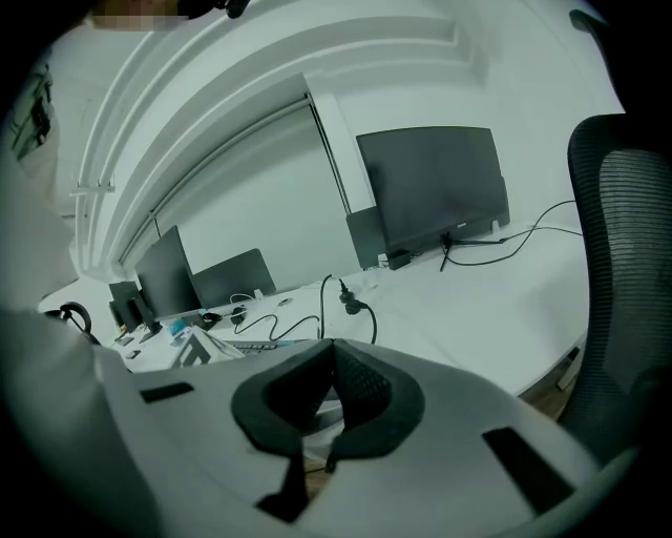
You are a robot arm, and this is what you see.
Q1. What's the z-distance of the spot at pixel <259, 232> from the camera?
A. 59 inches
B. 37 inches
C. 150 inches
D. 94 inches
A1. B

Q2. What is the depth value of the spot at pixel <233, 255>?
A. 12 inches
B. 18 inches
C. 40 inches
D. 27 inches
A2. C

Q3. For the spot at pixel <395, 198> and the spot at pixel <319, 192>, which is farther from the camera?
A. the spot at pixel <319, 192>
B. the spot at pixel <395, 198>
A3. A

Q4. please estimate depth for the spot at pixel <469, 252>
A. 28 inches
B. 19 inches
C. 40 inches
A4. B

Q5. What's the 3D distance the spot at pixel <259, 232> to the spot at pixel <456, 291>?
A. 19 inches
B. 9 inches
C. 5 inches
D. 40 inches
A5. D

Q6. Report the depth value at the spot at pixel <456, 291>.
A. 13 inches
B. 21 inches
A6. A

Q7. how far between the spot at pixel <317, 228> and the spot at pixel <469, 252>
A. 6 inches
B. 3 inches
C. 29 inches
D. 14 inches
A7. C

